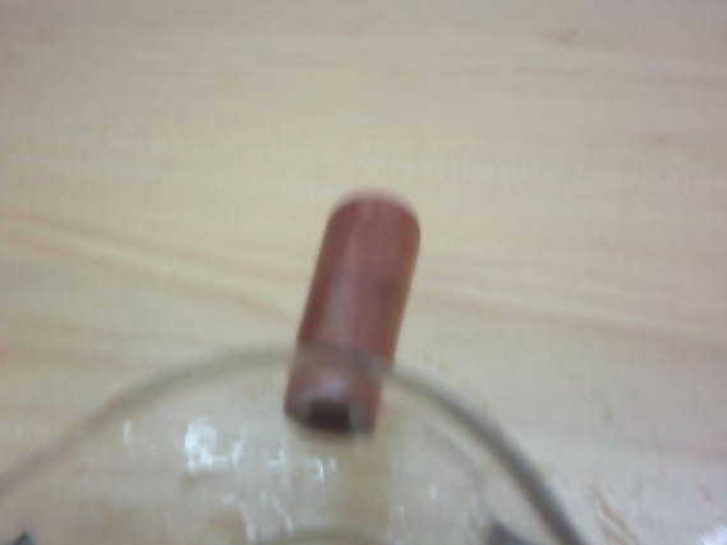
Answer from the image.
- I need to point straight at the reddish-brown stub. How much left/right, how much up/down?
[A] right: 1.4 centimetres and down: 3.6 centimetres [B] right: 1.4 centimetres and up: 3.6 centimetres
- B
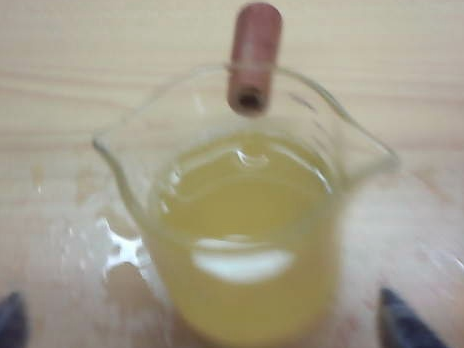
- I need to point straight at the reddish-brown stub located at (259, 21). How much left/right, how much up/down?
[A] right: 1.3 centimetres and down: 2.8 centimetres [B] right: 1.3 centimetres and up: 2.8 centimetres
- B
